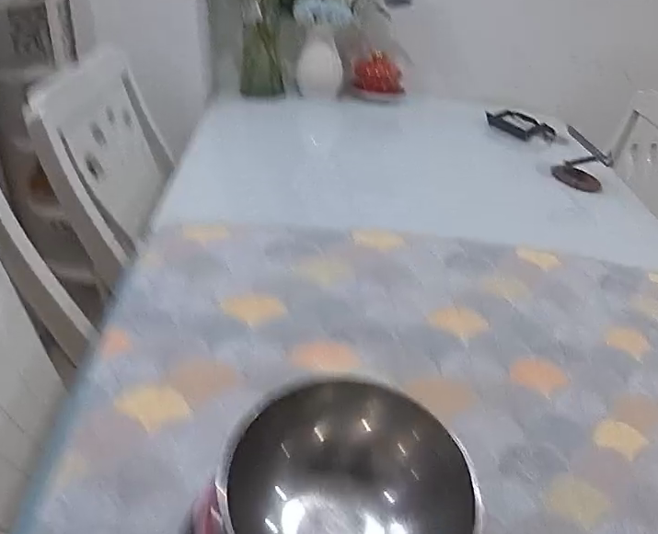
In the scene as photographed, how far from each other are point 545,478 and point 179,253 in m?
0.41

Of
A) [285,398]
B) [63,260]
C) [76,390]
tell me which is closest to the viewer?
[285,398]

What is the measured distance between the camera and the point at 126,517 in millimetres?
315

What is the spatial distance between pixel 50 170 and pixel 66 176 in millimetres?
22

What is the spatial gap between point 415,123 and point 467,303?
580 mm

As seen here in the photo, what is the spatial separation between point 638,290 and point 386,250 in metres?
0.31

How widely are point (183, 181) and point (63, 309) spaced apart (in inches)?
10.21

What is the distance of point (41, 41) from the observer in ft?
3.43

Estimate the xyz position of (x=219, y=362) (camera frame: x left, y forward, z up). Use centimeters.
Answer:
(8.8, 44.5, -7.7)

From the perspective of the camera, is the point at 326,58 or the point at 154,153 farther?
the point at 326,58

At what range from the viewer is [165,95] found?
1016 millimetres

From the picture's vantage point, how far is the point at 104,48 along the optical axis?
82.5 centimetres

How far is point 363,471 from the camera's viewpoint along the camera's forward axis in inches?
10.10

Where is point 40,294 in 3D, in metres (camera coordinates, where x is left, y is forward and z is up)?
(0.314, 0.567, -0.021)

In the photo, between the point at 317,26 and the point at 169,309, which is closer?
the point at 169,309

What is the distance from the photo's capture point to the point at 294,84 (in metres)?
1.14

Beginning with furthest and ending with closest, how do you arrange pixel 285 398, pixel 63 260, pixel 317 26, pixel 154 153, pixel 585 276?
pixel 63 260 → pixel 317 26 → pixel 154 153 → pixel 585 276 → pixel 285 398

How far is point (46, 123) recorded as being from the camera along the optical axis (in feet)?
2.00

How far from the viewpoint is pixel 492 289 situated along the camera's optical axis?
0.57 m

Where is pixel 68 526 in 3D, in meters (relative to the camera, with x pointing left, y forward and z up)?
(0.163, 0.303, -0.161)

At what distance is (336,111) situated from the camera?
3.479ft

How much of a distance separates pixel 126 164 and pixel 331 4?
49.4cm

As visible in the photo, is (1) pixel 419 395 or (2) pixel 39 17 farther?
(2) pixel 39 17
